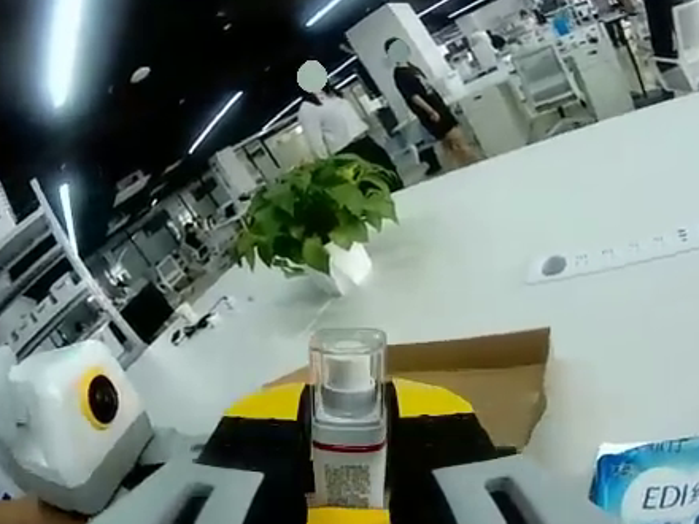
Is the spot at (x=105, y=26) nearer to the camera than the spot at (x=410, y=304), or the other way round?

spot at (x=410, y=304)

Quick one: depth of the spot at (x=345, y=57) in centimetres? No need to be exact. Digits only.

519

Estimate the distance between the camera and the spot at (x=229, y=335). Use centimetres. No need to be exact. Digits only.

94

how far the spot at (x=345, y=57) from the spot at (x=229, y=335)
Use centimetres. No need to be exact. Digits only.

575

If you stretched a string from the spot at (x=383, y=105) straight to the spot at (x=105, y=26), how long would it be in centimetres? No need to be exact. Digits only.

453

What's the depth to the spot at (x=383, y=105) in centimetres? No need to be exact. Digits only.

528

